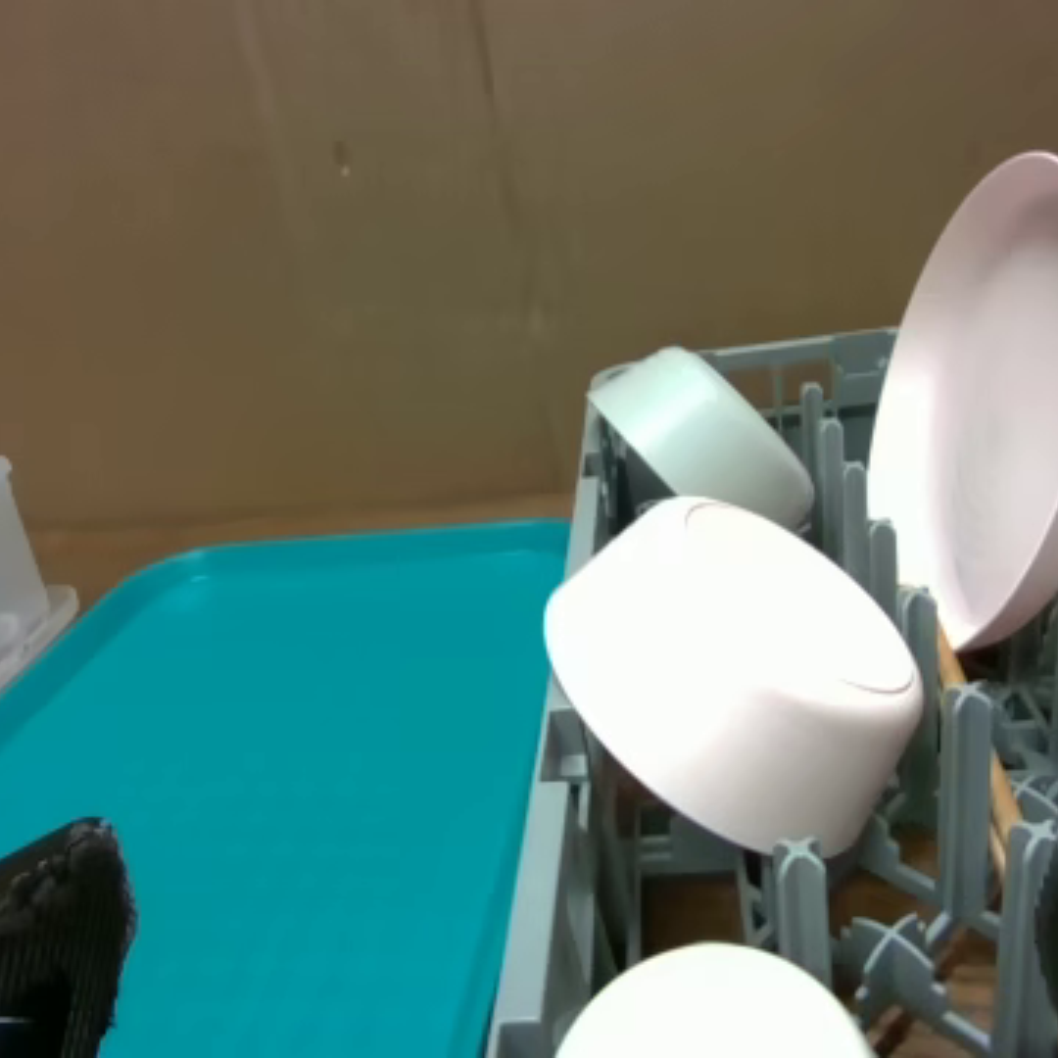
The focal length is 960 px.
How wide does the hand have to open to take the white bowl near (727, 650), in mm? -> Approx. 101 mm.
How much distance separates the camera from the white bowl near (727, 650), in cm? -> Approx. 24.6 cm.
